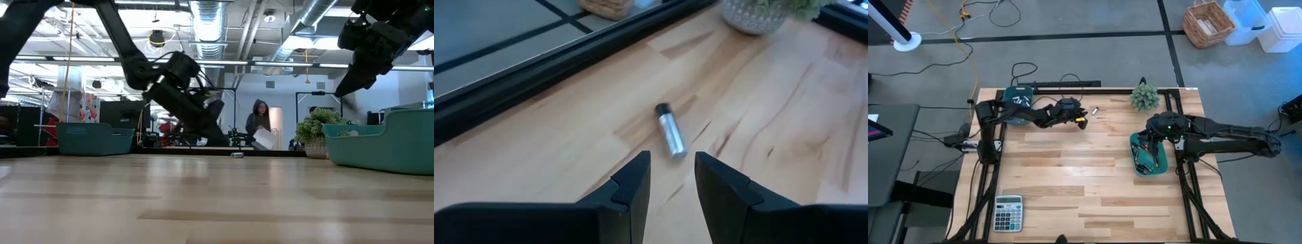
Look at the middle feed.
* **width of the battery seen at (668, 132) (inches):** 0.5
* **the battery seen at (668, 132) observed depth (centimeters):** 17.2
